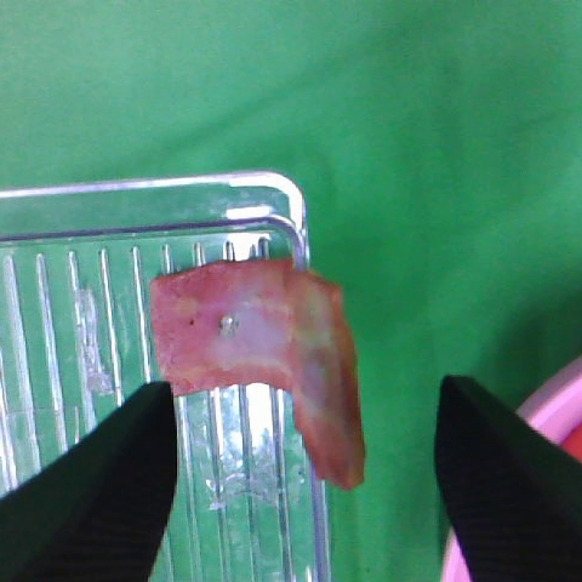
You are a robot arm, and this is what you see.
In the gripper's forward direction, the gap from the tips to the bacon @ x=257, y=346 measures 79 mm.
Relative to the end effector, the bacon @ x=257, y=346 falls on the left.
